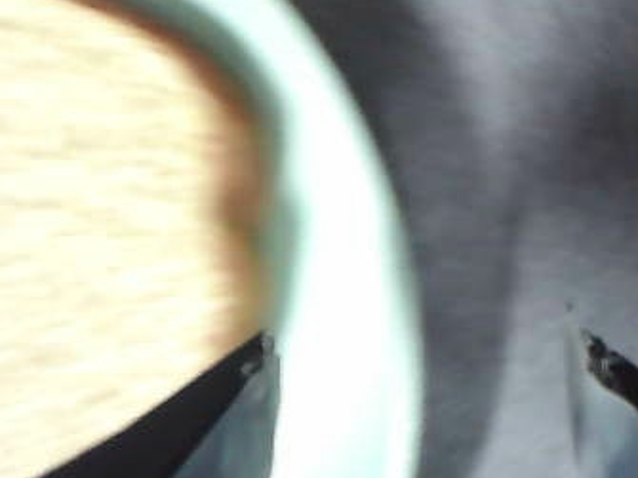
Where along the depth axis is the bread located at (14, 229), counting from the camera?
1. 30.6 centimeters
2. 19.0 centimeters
2.
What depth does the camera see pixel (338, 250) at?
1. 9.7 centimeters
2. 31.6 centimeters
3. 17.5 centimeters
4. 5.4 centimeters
3.
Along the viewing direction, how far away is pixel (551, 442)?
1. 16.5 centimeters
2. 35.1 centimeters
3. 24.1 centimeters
1.
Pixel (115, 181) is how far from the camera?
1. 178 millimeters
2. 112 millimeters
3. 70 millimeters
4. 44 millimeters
1.
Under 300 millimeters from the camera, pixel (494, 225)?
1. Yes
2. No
1.
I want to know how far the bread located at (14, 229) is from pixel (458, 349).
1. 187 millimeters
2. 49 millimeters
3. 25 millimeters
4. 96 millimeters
4.
